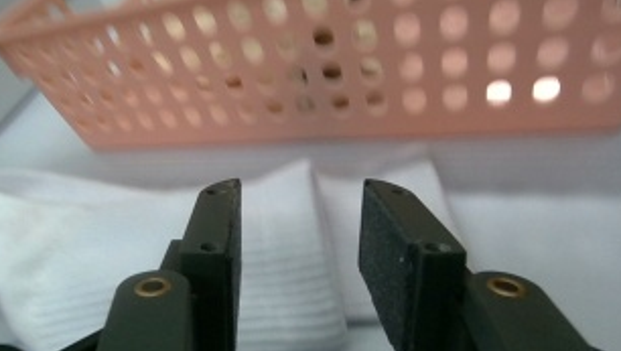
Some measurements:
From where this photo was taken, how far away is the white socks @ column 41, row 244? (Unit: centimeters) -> About 18.5 cm.
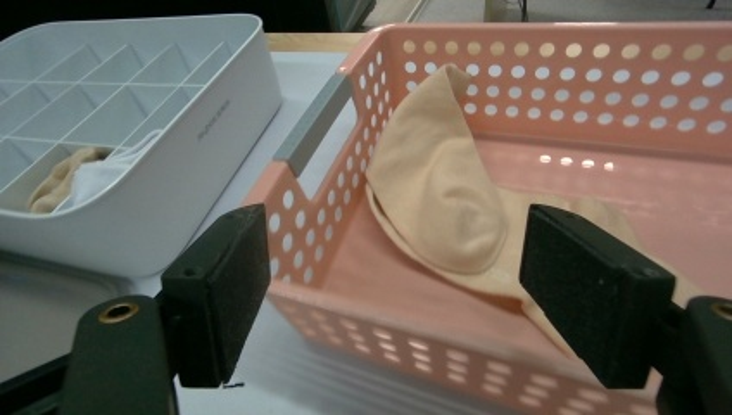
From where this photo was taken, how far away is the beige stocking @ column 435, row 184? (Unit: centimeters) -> About 23.0 cm.
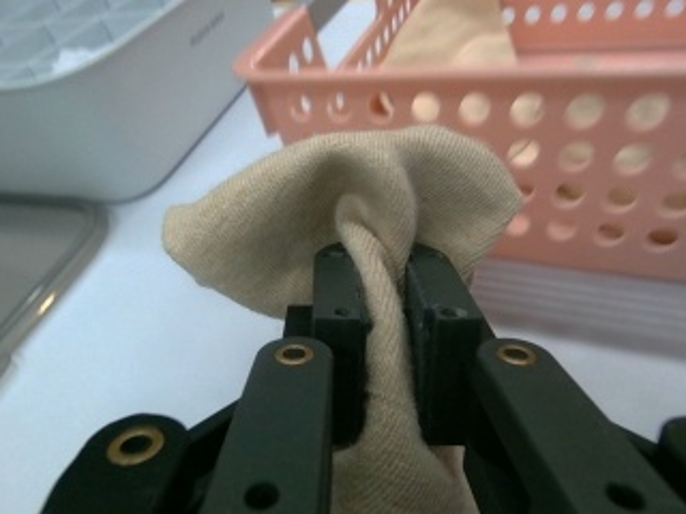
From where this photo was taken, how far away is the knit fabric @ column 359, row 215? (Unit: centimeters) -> About 9.4 cm.
